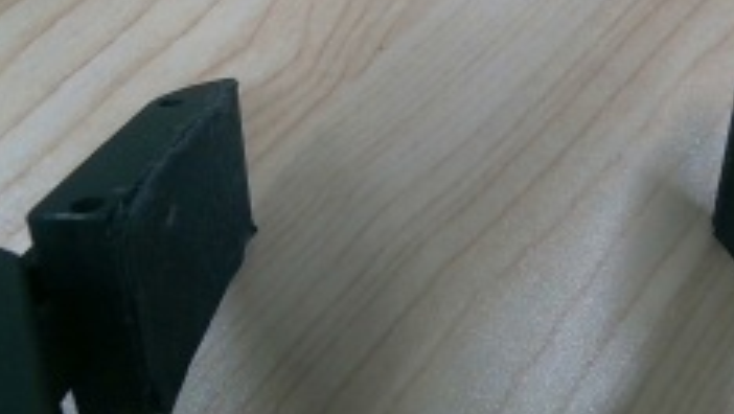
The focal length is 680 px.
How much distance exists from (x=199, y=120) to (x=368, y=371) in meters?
0.042

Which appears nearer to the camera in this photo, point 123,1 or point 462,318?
point 462,318

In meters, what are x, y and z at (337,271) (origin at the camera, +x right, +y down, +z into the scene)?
(-0.004, 0.009, 0.104)

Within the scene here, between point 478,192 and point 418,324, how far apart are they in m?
0.022

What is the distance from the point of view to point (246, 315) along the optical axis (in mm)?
103

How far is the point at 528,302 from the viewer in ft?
0.327

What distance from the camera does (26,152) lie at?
116 millimetres

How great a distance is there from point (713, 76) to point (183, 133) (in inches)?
3.40

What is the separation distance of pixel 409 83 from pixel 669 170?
0.045 metres

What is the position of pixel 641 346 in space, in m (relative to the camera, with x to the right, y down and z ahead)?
(0.039, 0.020, 0.096)

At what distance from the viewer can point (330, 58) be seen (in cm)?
11.7

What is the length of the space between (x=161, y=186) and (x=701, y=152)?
82 mm

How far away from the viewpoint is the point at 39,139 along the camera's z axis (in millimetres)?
116

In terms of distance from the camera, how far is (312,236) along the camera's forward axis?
0.349 ft

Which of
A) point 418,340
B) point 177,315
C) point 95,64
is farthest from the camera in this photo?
point 95,64

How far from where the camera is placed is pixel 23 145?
0.116 metres

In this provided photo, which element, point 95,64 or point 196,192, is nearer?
point 196,192

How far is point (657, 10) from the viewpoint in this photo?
0.376ft

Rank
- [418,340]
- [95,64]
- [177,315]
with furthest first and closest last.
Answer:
[95,64]
[418,340]
[177,315]

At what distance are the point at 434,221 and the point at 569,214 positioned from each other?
0.021 metres

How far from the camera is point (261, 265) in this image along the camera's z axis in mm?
106

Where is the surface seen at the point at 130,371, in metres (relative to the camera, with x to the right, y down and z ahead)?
(-0.023, 0.016, 0.071)

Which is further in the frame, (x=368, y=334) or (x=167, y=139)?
(x=368, y=334)
